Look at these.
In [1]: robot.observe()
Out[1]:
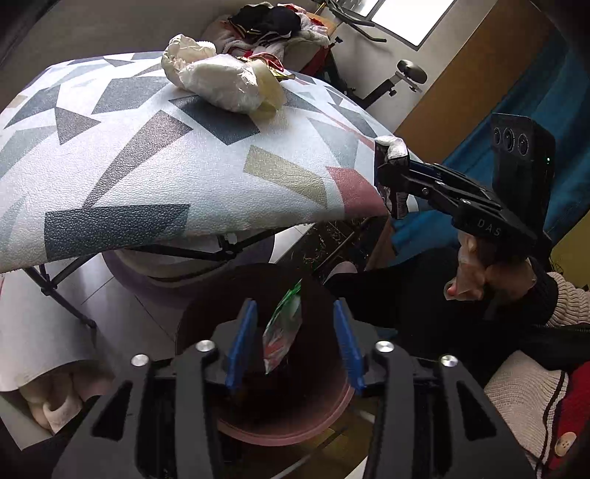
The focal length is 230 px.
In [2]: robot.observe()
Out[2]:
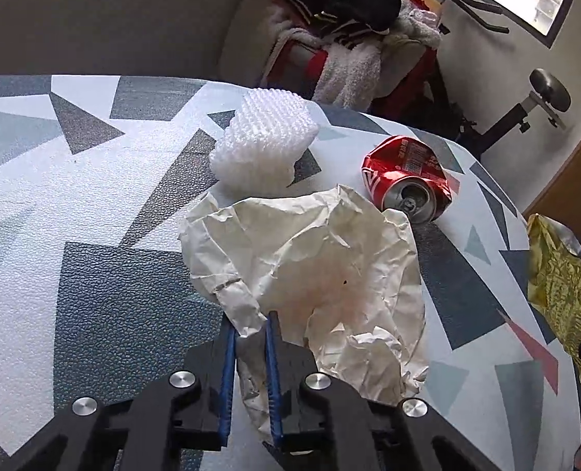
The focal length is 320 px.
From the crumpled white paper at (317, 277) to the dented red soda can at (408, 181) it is 17.2 cm.
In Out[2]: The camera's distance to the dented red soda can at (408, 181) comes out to 26.1 cm.
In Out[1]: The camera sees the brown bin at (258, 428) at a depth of 22.4 cm.
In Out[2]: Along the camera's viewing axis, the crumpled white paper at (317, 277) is 13.1 cm out.
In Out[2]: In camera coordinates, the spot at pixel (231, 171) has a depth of 22.5 cm.
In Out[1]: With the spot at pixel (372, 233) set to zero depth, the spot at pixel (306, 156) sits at -86.1 cm.
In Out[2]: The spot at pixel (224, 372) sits 8.3 cm from the camera.
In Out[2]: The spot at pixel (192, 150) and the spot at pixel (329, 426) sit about 24.9 cm from each other.
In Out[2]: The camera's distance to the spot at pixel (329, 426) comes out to 6.3 cm.
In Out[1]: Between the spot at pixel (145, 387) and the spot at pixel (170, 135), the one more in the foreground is the spot at pixel (145, 387).
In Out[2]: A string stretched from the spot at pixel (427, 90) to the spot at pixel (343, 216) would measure 136.7 cm.
